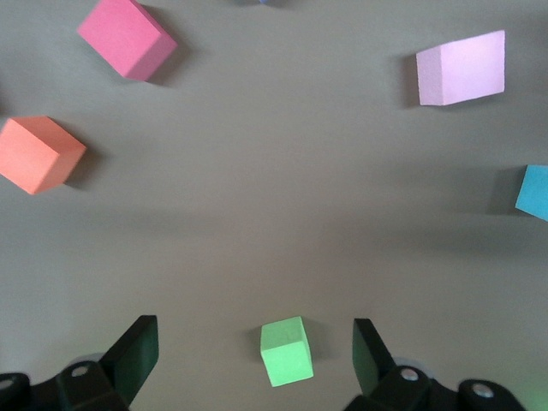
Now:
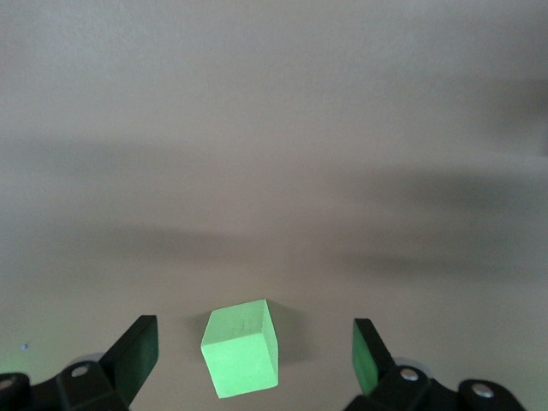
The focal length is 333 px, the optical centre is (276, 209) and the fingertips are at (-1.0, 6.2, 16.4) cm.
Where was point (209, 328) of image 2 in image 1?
[263, 338]
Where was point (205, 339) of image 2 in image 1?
[262, 346]
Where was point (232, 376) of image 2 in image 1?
[282, 371]
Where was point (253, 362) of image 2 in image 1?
[296, 361]
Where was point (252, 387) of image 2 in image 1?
[295, 378]
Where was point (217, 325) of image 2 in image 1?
[268, 336]
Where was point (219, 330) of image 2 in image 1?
[271, 340]
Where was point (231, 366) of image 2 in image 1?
[281, 364]
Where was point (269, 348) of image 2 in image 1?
[306, 350]
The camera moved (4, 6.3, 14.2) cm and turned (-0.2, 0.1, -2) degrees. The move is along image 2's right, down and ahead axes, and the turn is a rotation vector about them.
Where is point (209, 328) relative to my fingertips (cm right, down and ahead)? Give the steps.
In image 1: (263, 338)
Lens distortion: small
With the camera's turn undone = (263, 338) rotated by (0.2, -0.1, 2) degrees = (258, 336)
Disparity in x = 258 - 209 = 49 px
Pixels from centre = 258 - 276 = -18 px
Depth = (focal length * move right - pixels from centre * move ahead) / disparity = (333 * 4 - (-18) * 14.2) / 49 = (1332 - (-255.6)) / 49 = 1587.6 / 49 = 32.4 cm
Right of the camera = (x - centre x) * depth / focal length = (209 - 276) * 32.4 / 333 = -6.5 cm
Down from the camera = (y - centre y) * depth / focal length = (328 - 209) * 32.4 / 333 = 11.6 cm
Offset = (right, down, depth) - fingertips = (-6.5, 11.6, 32.4) - (-1.0, 6.2, 16.4) = (-5.5, 5.4, 16.0) cm
Between the fingers? no
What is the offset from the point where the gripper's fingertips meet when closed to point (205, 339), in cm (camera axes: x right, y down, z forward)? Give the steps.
In image 1: (262, 346)
Lens distortion: small
With the camera's turn undone = (262, 346) rotated by (0.2, -0.1, 2) degrees = (257, 344)
Disparity in x = 257 - 205 = 52 px
Pixels from centre = 257 - 276 = -19 px
Depth = (focal length * move right - pixels from centre * move ahead) / disparity = (333 * 4 - (-19) * 14.2) / 52 = (1332 - (-269.8)) / 52 = 1601.8 / 52 = 30.8 cm
Right of the camera: about -6.7 cm
Down from the camera: about 12.1 cm
Offset = (right, down, depth) - fingertips = (-6.7, 12.1, 30.8) - (-1.0, 6.2, 16.4) = (-5.7, 5.9, 14.4) cm
Between the fingers? no
